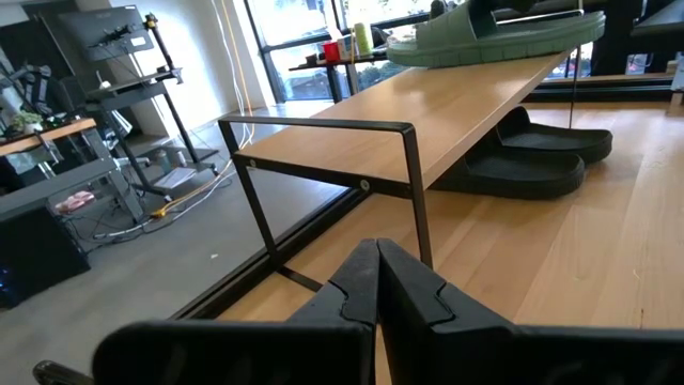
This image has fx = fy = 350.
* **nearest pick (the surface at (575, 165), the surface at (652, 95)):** surface at (575, 165)
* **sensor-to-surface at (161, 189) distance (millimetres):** 3068
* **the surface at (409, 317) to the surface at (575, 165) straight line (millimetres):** 434
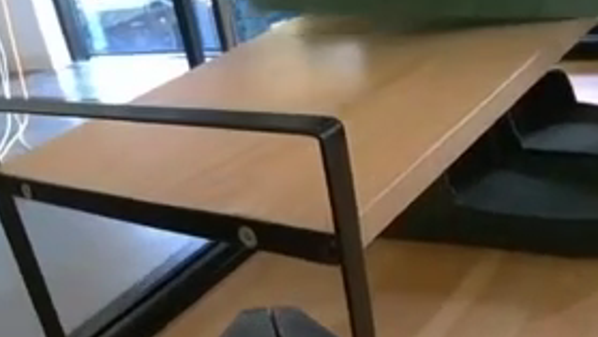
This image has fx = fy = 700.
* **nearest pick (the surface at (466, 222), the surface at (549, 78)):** surface at (466, 222)
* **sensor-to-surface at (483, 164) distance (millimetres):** 514
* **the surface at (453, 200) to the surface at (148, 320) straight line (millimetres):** 211
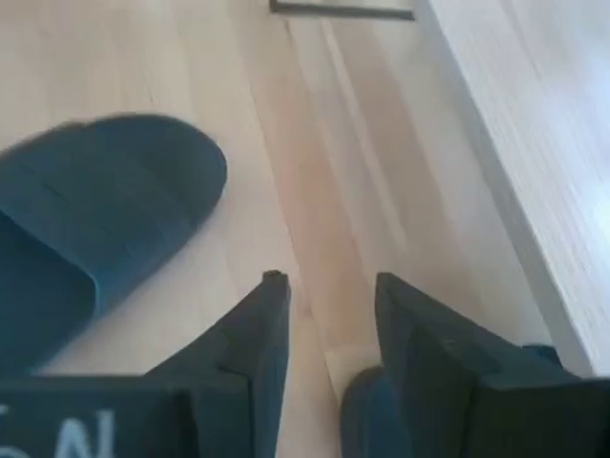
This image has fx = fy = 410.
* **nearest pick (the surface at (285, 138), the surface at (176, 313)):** surface at (176, 313)
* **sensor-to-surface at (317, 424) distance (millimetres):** 256
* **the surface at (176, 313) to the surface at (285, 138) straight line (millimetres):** 154
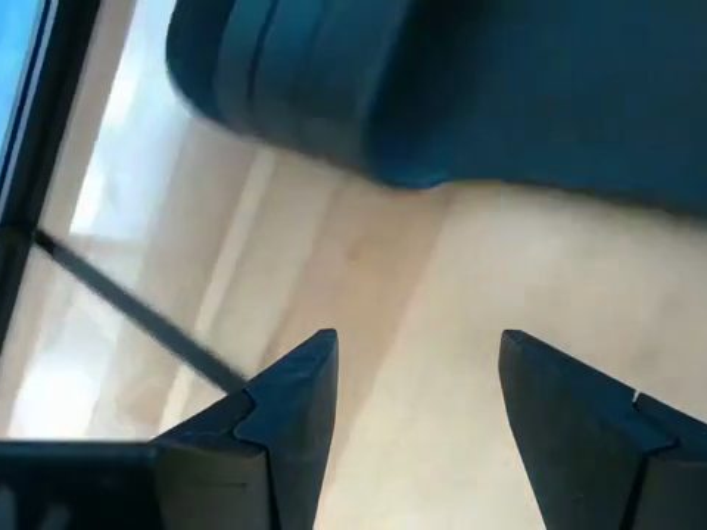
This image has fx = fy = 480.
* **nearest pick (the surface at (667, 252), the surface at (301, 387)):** surface at (301, 387)
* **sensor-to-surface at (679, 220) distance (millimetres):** 136
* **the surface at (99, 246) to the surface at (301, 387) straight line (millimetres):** 221
